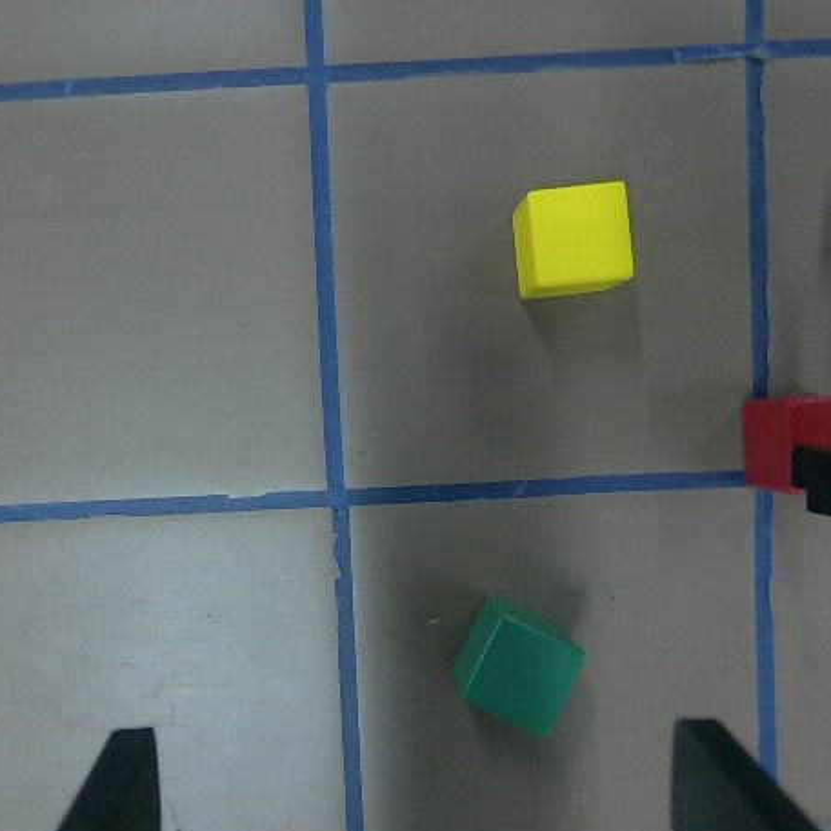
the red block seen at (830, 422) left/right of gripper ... Right
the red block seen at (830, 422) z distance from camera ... 429 mm
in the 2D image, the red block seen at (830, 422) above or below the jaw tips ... Above
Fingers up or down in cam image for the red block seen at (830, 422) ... Up
